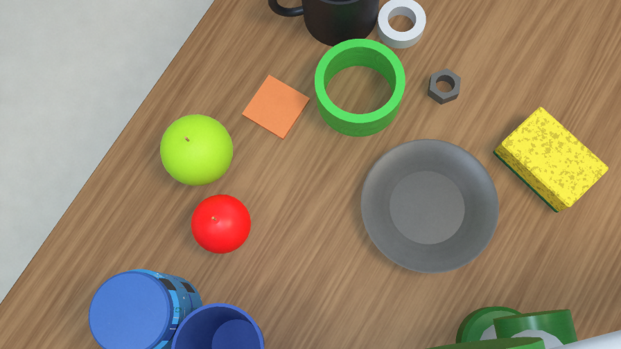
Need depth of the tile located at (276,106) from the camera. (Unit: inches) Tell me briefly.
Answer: Its depth is about 24.9 inches.
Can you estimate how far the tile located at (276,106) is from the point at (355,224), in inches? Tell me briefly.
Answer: That's roughly 6.2 inches.
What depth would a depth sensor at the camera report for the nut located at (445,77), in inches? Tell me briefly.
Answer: Estimated at 24.6 inches.
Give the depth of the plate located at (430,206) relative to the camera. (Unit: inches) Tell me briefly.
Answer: Estimated at 23.5 inches.
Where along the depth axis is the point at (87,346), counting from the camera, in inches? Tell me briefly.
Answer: That's 23.1 inches.
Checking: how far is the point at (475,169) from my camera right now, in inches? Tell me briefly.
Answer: The camera is 23.2 inches from the point at (475,169).
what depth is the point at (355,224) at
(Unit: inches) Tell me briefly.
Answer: I'd say 23.7 inches.
